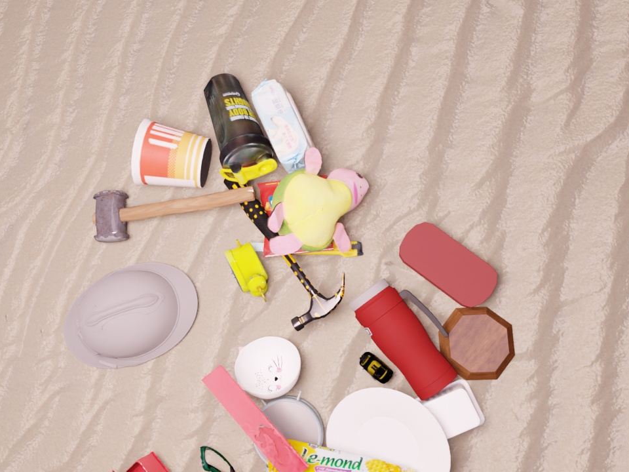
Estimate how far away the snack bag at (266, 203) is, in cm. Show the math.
Edges: (320, 175), (329, 253)
True size parallel to the image plane ≈ 14.4 cm
Size in pixels = √((329 − 320)² + (253 − 175)²) = 79 px
Focal length ≈ 600 px
Distance = focal length × true size / size in pixels = 600 × 14.4 / 79 = 109.4 cm
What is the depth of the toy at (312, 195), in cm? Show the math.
Edges: (315, 147), (315, 251)
True size parallel to the image plane ≈ 17.6 cm
Size in pixels = 251 − 147 = 104 px
Distance = focal length × true size / size in pixels = 600 × 17.6 / 104 = 101.5 cm
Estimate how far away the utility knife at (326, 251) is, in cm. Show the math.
Edges: (252, 248), (362, 249)
True size parallel to the image plane ≈ 20.3 cm
Size in pixels = √((362 − 252)² + (249 − 248)²) = 110 px
Distance = focal length × true size / size in pixels = 600 × 20.3 / 110 = 110.7 cm
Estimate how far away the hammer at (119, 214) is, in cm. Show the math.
Edges: (95, 202), (257, 198)
True size parallel to the image plane ≈ 29.8 cm
Size in pixels = √((257 − 95)² + (202 − 198)²) = 162 px
Distance = focal length × true size / size in pixels = 600 × 29.8 / 162 = 110.4 cm
